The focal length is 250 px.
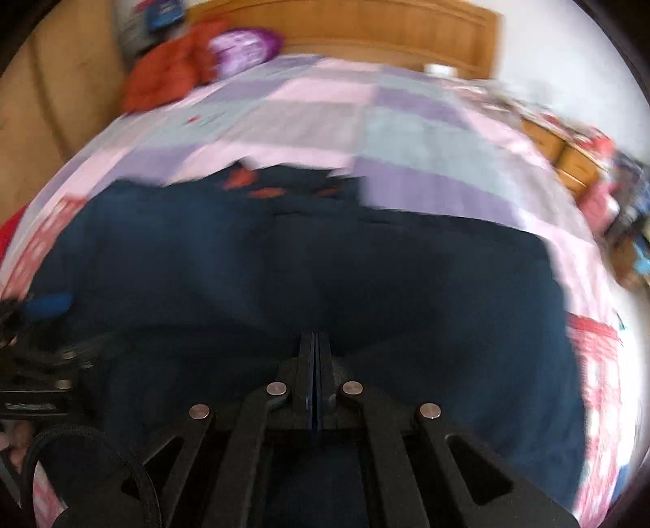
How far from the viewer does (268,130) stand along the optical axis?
0.457m

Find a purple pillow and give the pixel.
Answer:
(243,46)

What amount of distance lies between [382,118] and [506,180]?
32.1cm

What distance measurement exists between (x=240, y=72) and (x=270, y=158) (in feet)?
3.410

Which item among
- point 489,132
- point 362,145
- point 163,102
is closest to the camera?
point 362,145

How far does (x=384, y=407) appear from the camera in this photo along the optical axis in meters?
0.069

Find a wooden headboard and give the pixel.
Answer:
(386,36)

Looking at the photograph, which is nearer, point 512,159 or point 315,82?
point 512,159

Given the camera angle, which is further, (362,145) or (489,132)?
(489,132)

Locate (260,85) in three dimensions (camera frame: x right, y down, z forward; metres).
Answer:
(-0.228, -0.710, 0.720)

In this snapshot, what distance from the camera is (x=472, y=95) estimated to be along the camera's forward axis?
0.828 m

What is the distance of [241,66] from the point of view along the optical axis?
2.910 feet

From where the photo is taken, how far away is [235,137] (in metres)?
0.445

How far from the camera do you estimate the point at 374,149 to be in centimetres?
40.3

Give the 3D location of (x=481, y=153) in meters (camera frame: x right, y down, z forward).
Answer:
(0.371, -0.282, 0.444)

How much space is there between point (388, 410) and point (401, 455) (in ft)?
0.062

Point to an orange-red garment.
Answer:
(166, 77)

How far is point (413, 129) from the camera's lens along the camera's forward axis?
1.558ft

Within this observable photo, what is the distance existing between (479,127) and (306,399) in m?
0.852

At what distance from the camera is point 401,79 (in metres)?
0.834
